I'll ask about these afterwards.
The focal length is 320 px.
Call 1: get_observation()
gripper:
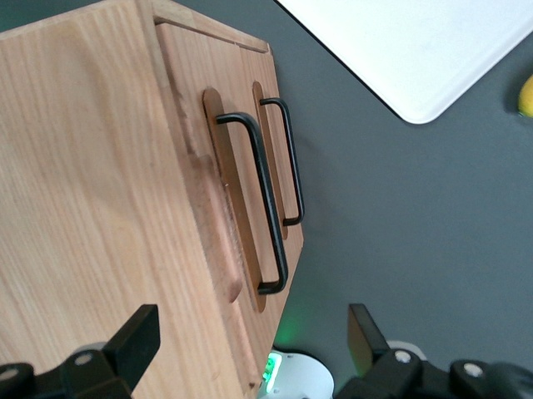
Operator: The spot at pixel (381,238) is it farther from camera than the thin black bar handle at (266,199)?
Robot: Yes
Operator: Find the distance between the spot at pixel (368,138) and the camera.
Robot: 498 millimeters
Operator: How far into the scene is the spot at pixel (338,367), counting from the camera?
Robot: 675 millimeters
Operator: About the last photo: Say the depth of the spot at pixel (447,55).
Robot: 431 millimeters
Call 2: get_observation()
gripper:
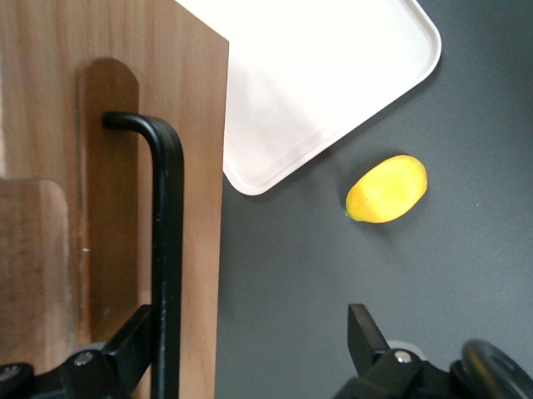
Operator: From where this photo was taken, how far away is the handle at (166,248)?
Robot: 123 millimeters
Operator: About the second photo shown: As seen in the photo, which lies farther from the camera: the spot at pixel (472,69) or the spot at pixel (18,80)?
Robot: The spot at pixel (472,69)
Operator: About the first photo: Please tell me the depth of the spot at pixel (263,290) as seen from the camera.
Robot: 301 millimeters
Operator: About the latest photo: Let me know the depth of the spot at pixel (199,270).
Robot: 205 millimeters
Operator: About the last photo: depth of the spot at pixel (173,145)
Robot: 125 millimeters
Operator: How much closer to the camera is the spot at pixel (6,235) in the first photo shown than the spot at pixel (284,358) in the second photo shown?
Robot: 139 millimeters
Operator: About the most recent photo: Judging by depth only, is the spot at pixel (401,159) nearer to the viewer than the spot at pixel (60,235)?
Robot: No
